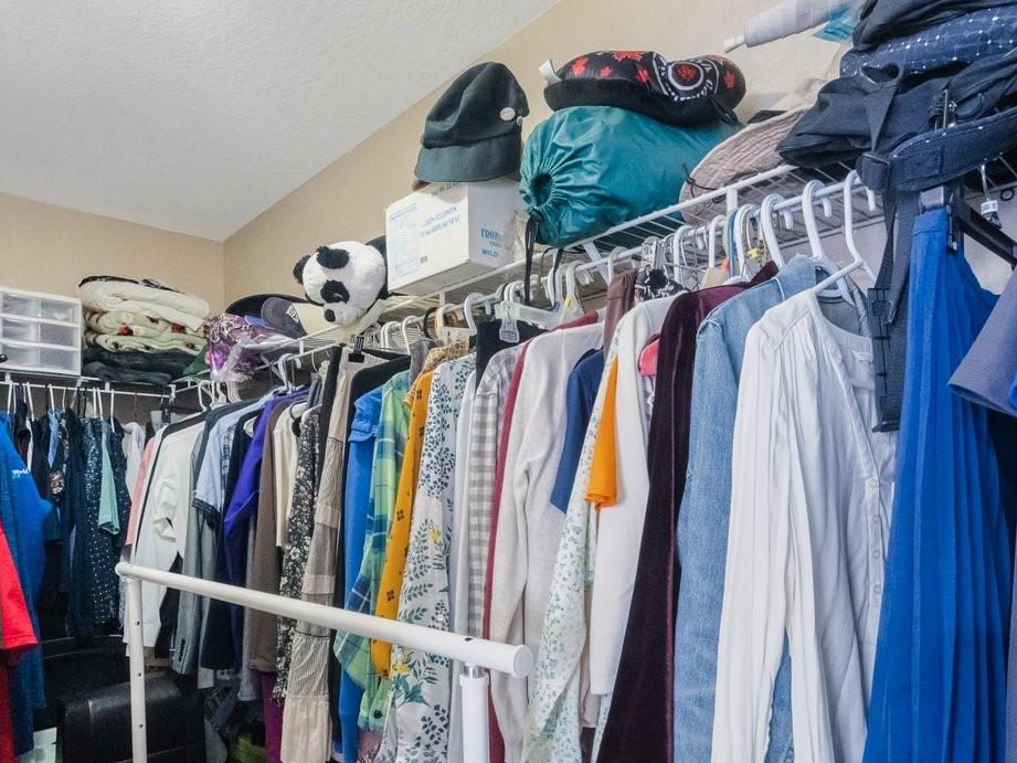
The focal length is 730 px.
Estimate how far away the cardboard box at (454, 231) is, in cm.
156.5
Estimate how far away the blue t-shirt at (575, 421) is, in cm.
103.9
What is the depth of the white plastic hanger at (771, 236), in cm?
100.0
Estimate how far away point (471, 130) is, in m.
1.514
